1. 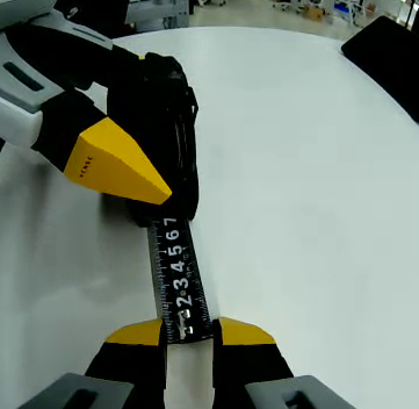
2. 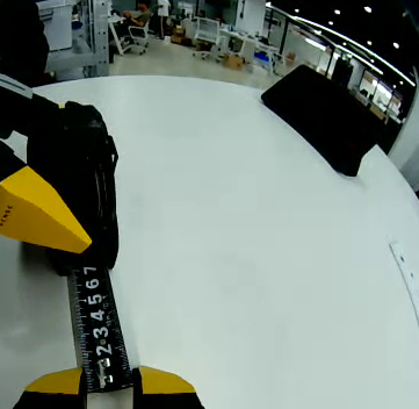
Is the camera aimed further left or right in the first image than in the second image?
left

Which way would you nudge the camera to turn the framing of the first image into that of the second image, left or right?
right

